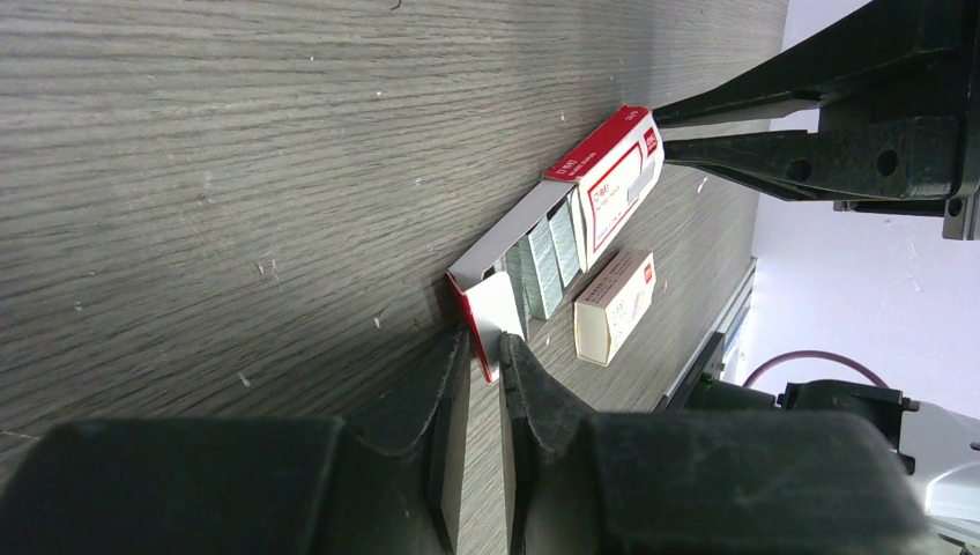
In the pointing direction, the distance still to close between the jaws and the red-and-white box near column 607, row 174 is 63 mm.
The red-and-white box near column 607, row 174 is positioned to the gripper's right.
